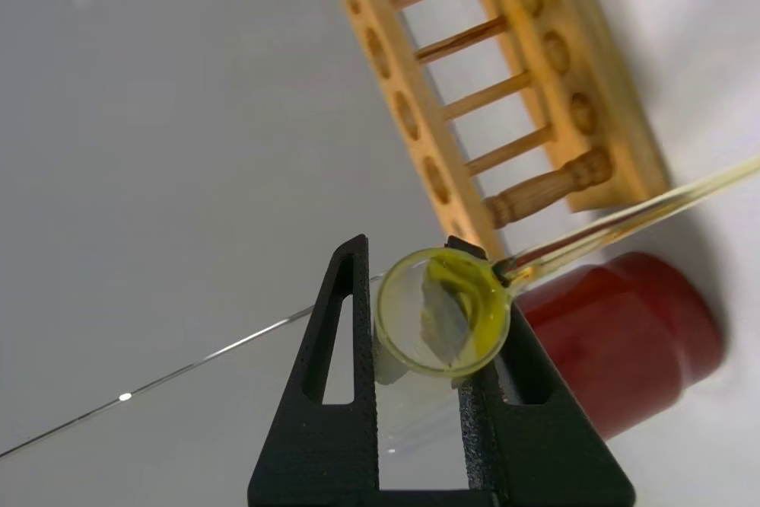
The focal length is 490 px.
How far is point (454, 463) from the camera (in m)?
0.438
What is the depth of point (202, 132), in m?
0.396
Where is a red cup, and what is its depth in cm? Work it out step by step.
Location: (618, 317)
Opposite edges: (588, 266), (672, 403)
Size in the image = √((672 − 588)² + (403 − 266)²) = 161 px
Physical size ≈ 7.2 cm
Depth = focal length × physical size ÷ size in the image = 490 × 7.2 ÷ 161 = 21.9 cm
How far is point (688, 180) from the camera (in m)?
0.197
